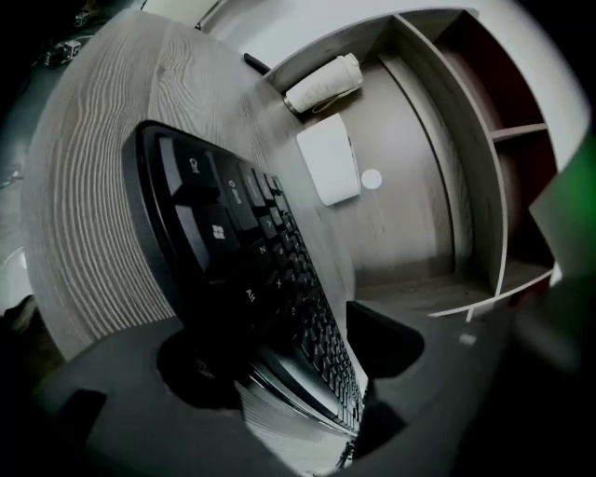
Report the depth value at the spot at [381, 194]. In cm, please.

30.3 centimeters.

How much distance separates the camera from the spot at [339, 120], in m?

0.216 meters.

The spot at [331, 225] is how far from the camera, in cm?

29.8 centimeters.

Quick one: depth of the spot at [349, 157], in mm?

232 millimeters.

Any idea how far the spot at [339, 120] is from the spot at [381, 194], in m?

0.191 meters.

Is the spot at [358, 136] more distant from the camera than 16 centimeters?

Yes.

